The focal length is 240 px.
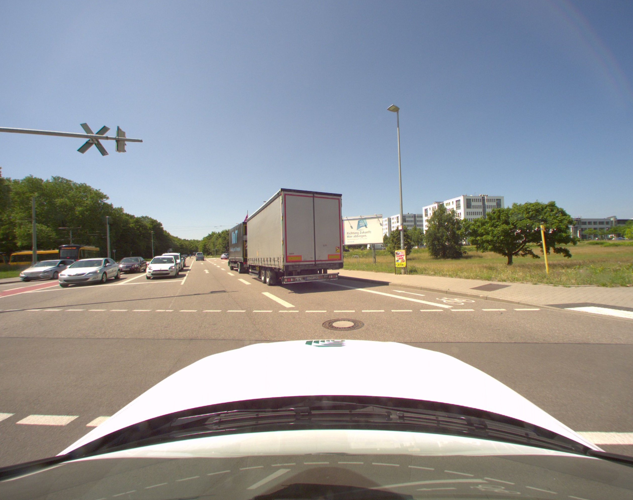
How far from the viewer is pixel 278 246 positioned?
9148 millimetres

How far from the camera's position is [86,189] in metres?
68.7

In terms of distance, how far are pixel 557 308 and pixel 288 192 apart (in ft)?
25.9

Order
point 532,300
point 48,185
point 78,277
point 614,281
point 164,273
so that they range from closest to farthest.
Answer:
1. point 532,300
2. point 614,281
3. point 78,277
4. point 164,273
5. point 48,185

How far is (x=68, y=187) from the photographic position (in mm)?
67596

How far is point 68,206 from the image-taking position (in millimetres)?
63385

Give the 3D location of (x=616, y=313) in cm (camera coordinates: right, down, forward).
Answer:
(603, 126, 474)

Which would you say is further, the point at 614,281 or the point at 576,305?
the point at 614,281

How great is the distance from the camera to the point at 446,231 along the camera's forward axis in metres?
55.0

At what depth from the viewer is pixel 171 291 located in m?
10.6

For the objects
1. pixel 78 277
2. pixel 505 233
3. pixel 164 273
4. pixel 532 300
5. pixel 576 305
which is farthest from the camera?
pixel 505 233

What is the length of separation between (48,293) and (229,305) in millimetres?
10172

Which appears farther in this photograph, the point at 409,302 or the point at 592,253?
the point at 592,253

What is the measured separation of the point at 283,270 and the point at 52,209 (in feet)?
274

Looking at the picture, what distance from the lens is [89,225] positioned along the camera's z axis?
65.6 metres

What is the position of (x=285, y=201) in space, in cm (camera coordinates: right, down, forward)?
(-108, -166, 846)

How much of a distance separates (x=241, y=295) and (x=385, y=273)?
322 inches

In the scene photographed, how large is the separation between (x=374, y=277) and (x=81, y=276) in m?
15.5

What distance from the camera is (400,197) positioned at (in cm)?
1256

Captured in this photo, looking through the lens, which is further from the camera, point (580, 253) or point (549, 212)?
point (580, 253)

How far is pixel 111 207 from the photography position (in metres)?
70.9

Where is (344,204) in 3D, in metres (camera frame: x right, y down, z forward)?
(1.11, -1.77, 9.59)

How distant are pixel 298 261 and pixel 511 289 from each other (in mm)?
6805
